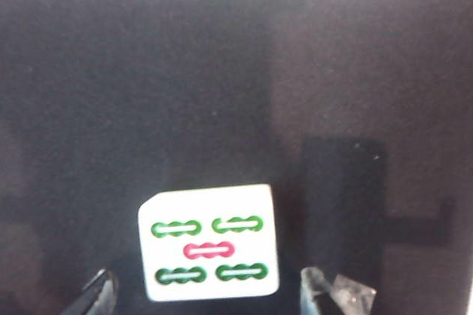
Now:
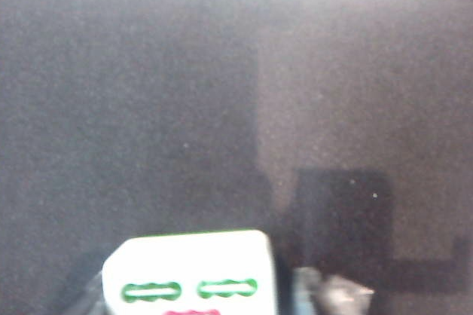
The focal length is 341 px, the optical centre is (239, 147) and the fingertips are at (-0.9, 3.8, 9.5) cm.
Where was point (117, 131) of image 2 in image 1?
[157, 101]
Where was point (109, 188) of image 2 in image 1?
[149, 148]
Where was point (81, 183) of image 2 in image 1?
[127, 144]
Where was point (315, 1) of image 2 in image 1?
out of view
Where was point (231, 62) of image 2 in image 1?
[254, 42]
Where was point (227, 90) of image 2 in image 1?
[249, 66]
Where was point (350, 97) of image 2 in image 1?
[357, 71]
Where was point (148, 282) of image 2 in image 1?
[173, 221]
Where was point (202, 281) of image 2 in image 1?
[217, 219]
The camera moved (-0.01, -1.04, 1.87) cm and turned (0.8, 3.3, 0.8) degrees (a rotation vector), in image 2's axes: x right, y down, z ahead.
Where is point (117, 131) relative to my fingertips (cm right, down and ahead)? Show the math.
In image 1: (157, 101)
Lens distortion: small
Without the rotation = (157, 101) rotated by (-0.8, -3.3, -0.8) degrees = (135, 106)
Disparity in y = 106 - 131 = -25 px
Pixels from centre = 106 - 147 = -41 px
Depth = (focal length · move down - pixels from centre · move ahead) / disparity = (341 · (-1.04) - (-41) · 1.87) / (-25) = (-354.64 - (-76.67)) / (-25) = -277.97 / (-25) = 11.1 cm
Right of the camera = (x - centre x) · depth / focal length = (117 - 239) · 11.1 / 341 = -4.0 cm
Down from the camera = (y - centre y) · depth / focal length = (131 - 147) · 11.1 / 341 = -0.5 cm
From the fingertips = (right, down, depth) - fingertips = (-4.0, -0.5, 11.1) - (-0.9, 3.8, 9.5) = (-3.1, -4.3, 1.6) cm
Between the fingers? no
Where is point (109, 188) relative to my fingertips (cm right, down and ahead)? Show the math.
In image 1: (149, 148)
Lens distortion: small
Without the rotation = (149, 148) rotated by (-0.8, -3.3, -0.8) degrees = (128, 154)
Disparity in y = 154 - 188 = -34 px
Pixels from centre = 154 - 147 = 7 px
Depth = (focal length · move down - pixels from centre · move ahead) / disparity = (341 · (-1.04) - 7 · 1.87) / (-34) = (-354.64 - 13.09) / (-34) = -367.73 / (-34) = 10.8 cm
Right of the camera = (x - centre x) · depth / focal length = (109 - 239) · 10.8 / 341 = -4.1 cm
Down from the camera = (y - centre y) · depth / focal length = (188 - 147) · 10.8 / 341 = 1.3 cm
From the fingertips = (right, down, depth) - fingertips = (-4.1, 1.3, 10.8) - (-0.9, 3.8, 9.5) = (-3.2, -2.5, 1.3) cm
Between the fingers? no
